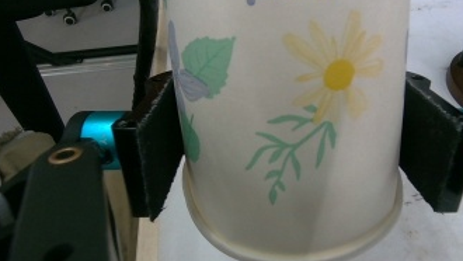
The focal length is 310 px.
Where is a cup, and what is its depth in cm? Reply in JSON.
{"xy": [292, 79], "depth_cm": 6.8}
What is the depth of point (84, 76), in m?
1.490
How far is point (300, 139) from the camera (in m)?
0.073
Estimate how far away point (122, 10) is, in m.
1.997
